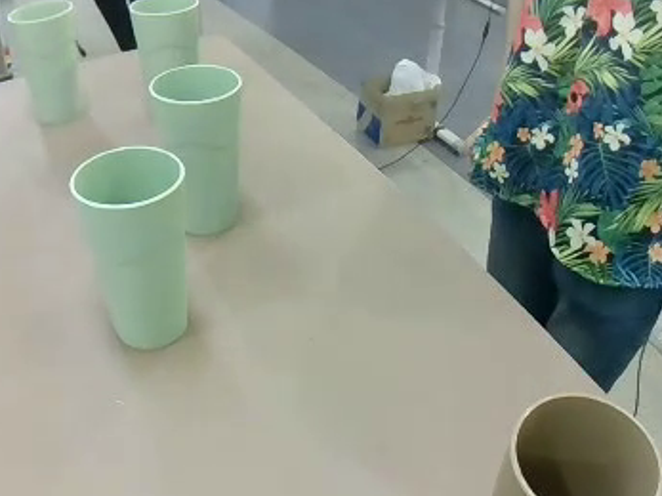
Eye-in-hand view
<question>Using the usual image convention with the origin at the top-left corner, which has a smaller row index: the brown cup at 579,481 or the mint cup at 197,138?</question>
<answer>the mint cup</answer>
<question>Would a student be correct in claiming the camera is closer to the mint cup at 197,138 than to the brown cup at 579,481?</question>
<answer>no</answer>
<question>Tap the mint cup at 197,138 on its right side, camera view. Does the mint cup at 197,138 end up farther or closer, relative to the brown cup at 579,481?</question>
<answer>farther</answer>
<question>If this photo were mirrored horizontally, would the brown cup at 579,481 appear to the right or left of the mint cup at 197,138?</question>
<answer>left</answer>
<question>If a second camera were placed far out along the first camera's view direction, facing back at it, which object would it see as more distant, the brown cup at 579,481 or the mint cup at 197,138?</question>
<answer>the brown cup</answer>
